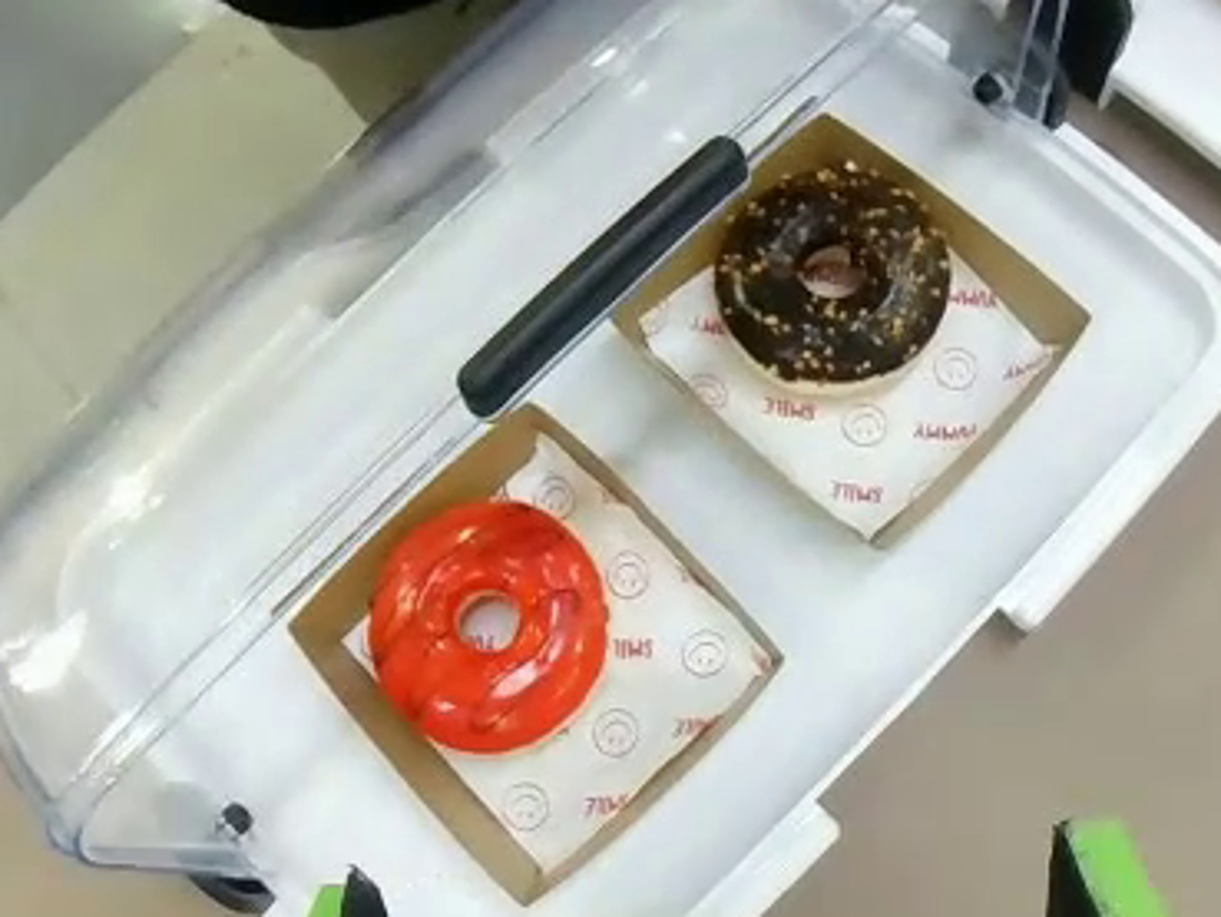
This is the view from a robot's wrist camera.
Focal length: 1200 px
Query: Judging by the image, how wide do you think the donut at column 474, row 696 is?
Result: 8.9 centimetres.
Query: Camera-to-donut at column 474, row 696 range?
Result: 42.7 centimetres.
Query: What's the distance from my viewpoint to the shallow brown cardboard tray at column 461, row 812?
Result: 43.8 centimetres.
